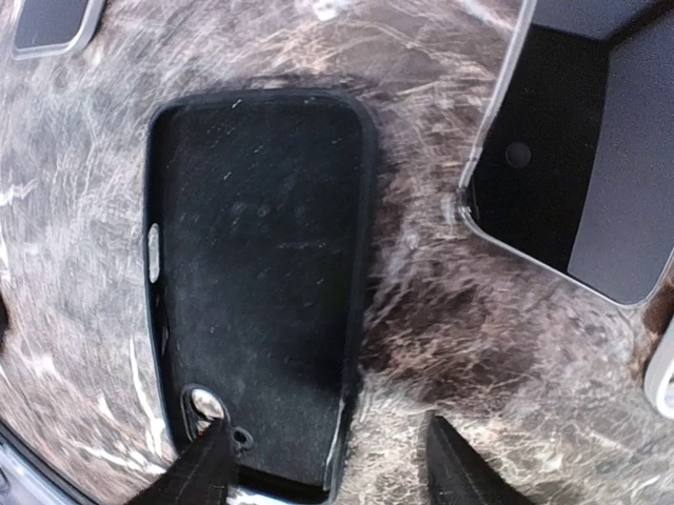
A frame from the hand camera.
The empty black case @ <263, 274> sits 0.110 m from the camera.
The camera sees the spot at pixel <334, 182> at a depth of 0.098 m.
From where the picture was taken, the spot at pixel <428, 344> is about 0.106 m away.
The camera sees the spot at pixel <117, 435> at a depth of 0.164 m.
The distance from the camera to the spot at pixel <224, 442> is 0.092 m.
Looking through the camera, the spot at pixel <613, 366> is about 0.090 m away.
